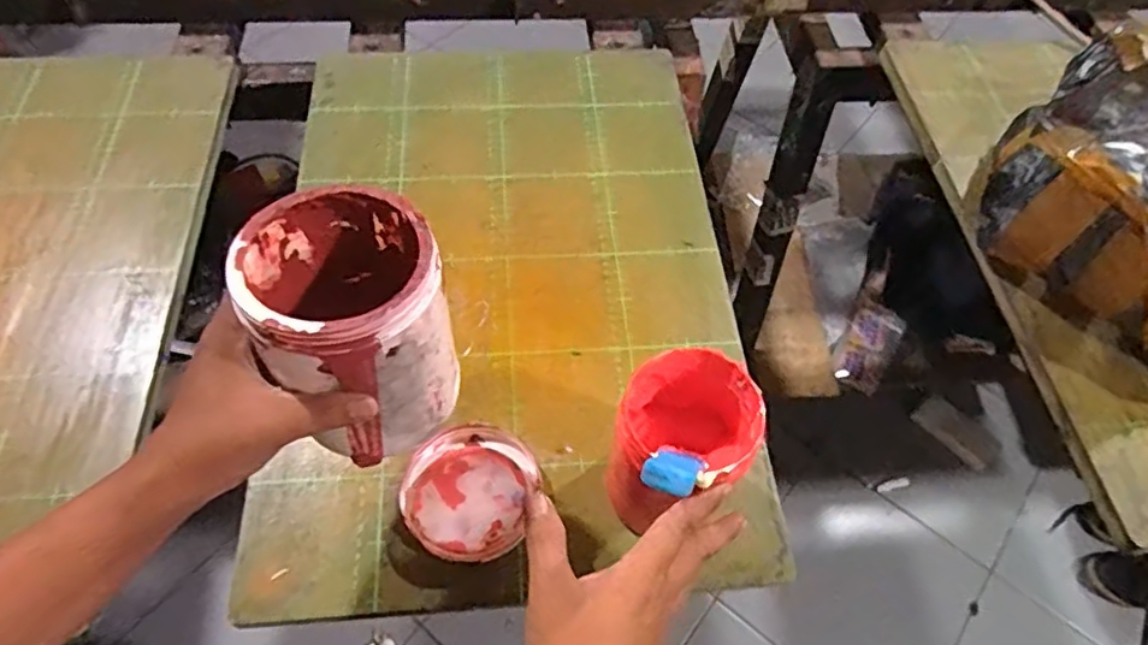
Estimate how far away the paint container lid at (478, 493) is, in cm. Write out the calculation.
Endpoints: (399, 487), (541, 486)
True size ≈ 10.3 cm
Apparent size = √((541 − 399)² + (487 − 486)²) = 142 px
Focal length ≈ 710 px
Depth = focal length × true size / apparent size = 710 × 10.3 / 142 = 51.5 cm
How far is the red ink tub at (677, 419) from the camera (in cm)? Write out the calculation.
Endpoints: (647, 359), (646, 530)
True size ≈ 11.4 cm
Apparent size = √((647 − 646)² + (530 − 359)²) = 171 px
Depth = focal length × true size / apparent size = 710 × 11.4 / 171 = 47.3 cm
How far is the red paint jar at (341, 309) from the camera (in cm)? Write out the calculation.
Endpoints: (359, 185), (359, 467)
True size ≈ 15.7 cm
Apparent size = 467 − 185 = 282 px
Depth = focal length × true size / apparent size = 710 × 15.7 / 282 = 39.5 cm
